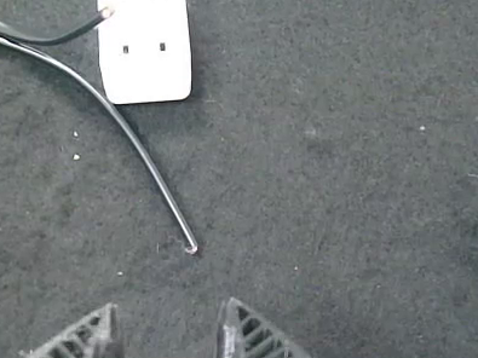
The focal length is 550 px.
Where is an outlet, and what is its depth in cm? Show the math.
Location: (144, 39)
Opposite edges: (98, 36), (189, 36)
Apparent size = 189 - 98 = 91 px
Physical size ≈ 3.0 cm
Depth = focal length * physical size / apparent size = 550 * 3.0 / 91 = 18.1 cm
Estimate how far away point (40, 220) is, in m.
0.189
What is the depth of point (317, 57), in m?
0.202
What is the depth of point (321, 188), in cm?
19.0
